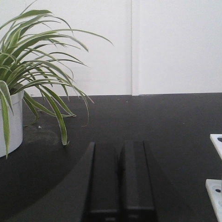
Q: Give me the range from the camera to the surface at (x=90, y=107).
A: About 29.5in from the camera.
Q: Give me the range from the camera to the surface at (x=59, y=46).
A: About 32.0in from the camera.
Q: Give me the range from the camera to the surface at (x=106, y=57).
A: About 32.6in from the camera.
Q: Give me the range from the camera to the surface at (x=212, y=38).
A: About 31.5in from the camera.
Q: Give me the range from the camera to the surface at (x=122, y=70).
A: About 33.2in from the camera.
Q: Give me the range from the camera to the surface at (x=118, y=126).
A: About 24.2in from the camera.
